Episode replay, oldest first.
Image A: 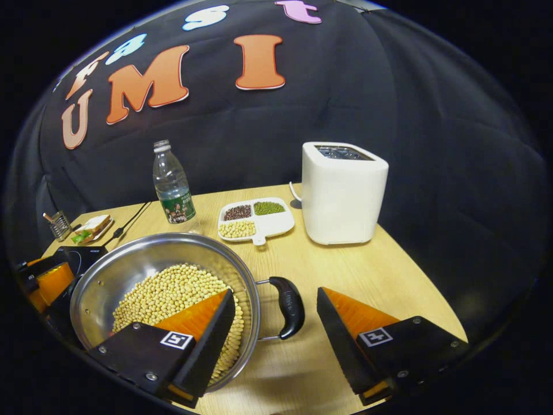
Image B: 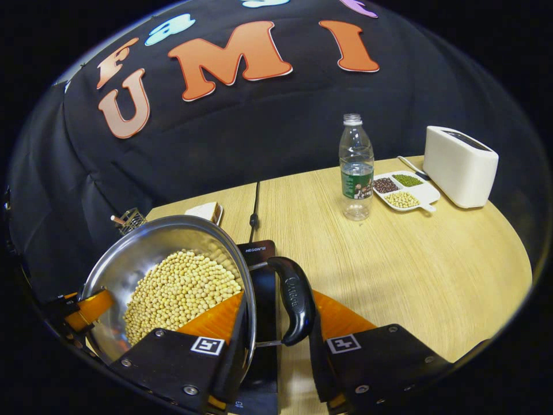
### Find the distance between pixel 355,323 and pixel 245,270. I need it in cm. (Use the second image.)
Best guess: 8.5 cm.

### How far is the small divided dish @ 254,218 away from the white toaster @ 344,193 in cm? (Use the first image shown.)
Estimated: 19.7 cm.

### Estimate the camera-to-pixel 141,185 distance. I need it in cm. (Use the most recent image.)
It's about 65.3 cm away.

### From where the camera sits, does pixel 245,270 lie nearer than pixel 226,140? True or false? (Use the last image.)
true

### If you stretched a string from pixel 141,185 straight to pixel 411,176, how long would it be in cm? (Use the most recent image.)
It comes to 100.0 cm.

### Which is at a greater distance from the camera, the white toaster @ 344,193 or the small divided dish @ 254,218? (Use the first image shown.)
Probably the small divided dish.

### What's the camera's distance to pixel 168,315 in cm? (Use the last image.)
It's 14.5 cm away.

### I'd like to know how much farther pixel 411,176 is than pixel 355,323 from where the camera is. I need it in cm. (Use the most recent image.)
Depth difference is 32.3 cm.

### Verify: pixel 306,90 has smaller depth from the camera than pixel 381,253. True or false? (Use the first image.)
false

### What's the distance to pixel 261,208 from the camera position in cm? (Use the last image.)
Approximately 46.7 cm.

